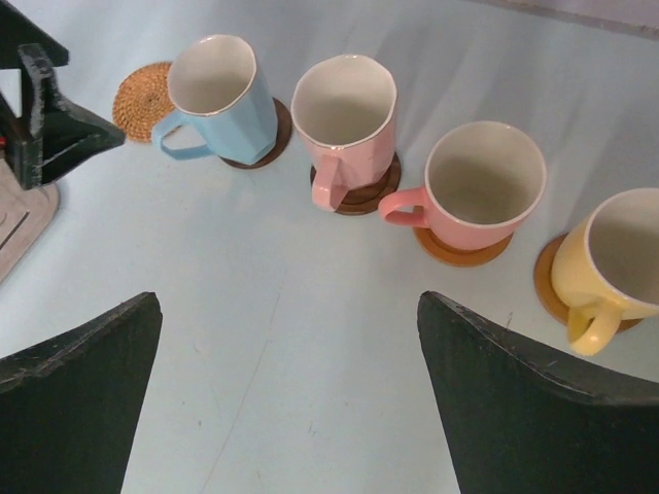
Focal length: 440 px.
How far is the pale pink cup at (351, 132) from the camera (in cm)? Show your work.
Actual size ≈ 10.9 cm
Opposite edges: (333, 58), (364, 185)
Apparent size = √((364 - 333)² + (185 - 58)²) = 131 px
Depth = focal length · actual size / apparent size = 440 · 10.9 / 131 = 36.6 cm
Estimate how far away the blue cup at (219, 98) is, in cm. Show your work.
Actual size ≈ 9.3 cm
Opposite edges: (169, 95), (273, 102)
Apparent size = √((273 - 169)² + (102 - 95)²) = 104 px
Depth = focal length · actual size / apparent size = 440 · 9.3 / 104 = 39.3 cm
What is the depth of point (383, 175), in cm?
43.7
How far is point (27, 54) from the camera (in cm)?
23.0
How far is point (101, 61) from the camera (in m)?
0.570
